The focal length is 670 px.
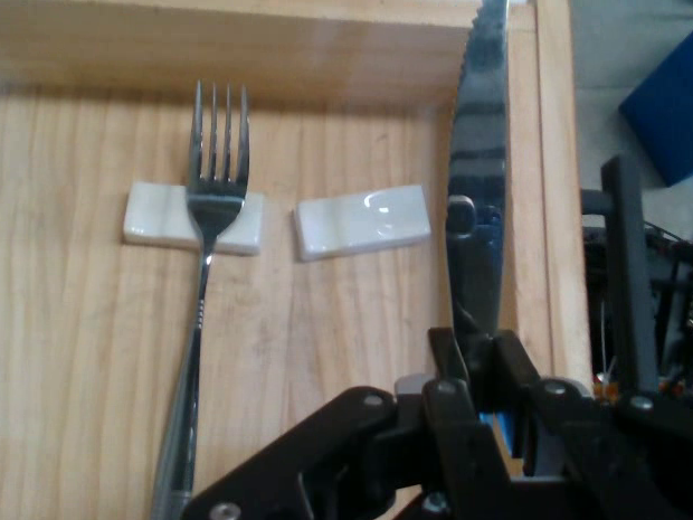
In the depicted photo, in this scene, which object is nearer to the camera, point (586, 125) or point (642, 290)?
point (642, 290)

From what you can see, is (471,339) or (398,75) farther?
(398,75)

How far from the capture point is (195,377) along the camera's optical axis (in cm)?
36.1

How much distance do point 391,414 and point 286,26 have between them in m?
0.255

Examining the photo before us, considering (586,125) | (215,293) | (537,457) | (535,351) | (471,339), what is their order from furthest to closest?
(586,125) → (215,293) → (535,351) → (471,339) → (537,457)

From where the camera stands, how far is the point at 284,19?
0.335 meters

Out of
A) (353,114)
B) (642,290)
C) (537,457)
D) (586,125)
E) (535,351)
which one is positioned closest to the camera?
(537,457)

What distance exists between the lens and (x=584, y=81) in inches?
47.43

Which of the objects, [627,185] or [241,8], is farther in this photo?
[627,185]

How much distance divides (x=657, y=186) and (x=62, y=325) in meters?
1.043

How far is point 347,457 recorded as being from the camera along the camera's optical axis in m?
0.125

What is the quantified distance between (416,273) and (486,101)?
223mm

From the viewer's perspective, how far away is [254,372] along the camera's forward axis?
1.212 ft

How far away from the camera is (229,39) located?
13.85 inches

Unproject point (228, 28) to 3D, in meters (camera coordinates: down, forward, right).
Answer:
(-0.117, 0.343, -0.059)

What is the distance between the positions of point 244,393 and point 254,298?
5.2 centimetres

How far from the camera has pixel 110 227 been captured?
0.382 m

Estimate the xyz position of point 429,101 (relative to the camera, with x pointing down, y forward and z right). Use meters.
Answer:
(-0.096, 0.406, 0.050)

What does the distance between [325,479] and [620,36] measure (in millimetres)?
1298

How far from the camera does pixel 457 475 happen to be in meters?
0.104

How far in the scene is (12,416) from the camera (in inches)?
14.01

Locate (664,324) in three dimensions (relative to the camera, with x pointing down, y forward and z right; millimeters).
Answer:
(65, 677, 316)

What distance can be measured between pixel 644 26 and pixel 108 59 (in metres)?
1.144
